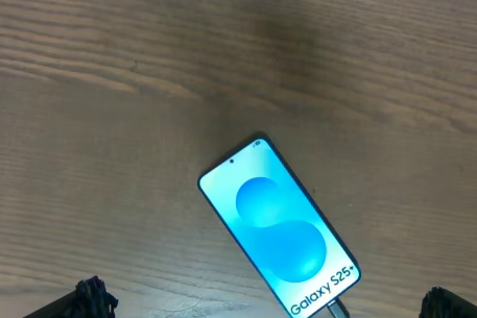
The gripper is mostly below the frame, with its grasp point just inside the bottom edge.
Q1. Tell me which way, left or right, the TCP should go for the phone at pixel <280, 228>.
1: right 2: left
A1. 1

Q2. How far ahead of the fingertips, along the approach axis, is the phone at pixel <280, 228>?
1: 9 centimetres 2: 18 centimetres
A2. 2

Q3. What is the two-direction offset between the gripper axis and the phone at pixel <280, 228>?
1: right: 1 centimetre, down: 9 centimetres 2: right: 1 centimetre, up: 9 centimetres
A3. 1

